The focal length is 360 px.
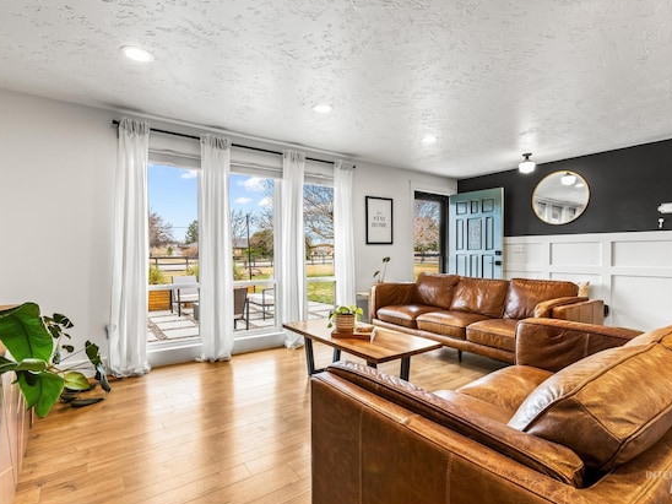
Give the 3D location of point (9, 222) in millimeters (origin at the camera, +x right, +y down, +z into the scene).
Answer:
(-2574, -232, 2889)

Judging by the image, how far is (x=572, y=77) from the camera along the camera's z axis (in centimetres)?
258

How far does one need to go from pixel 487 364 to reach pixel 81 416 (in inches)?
136

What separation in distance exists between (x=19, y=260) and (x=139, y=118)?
1565 millimetres

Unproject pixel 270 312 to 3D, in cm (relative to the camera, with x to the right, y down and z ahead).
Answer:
(-79, 73, 438)

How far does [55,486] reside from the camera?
1795mm

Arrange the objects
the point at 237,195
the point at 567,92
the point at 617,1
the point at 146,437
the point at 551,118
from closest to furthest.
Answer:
the point at 617,1 → the point at 146,437 → the point at 567,92 → the point at 551,118 → the point at 237,195

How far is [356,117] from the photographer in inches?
134

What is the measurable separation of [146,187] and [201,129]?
0.83m

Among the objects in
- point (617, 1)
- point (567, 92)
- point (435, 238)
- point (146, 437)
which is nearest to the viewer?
point (617, 1)

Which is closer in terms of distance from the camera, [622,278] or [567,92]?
[567,92]

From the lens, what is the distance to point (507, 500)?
70 cm

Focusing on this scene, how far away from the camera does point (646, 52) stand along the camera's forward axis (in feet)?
7.32

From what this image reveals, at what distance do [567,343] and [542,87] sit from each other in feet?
6.36

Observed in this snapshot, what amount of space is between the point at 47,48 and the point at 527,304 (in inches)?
169

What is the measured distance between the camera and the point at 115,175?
327 centimetres

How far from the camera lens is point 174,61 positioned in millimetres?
2411

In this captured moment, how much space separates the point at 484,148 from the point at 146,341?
14.1ft

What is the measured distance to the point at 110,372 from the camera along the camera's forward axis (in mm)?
3240

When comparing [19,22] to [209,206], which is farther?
[209,206]

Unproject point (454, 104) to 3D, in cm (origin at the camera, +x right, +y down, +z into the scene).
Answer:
(102, -127, 309)

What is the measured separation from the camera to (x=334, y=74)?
2564 millimetres

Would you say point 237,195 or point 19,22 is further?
point 237,195
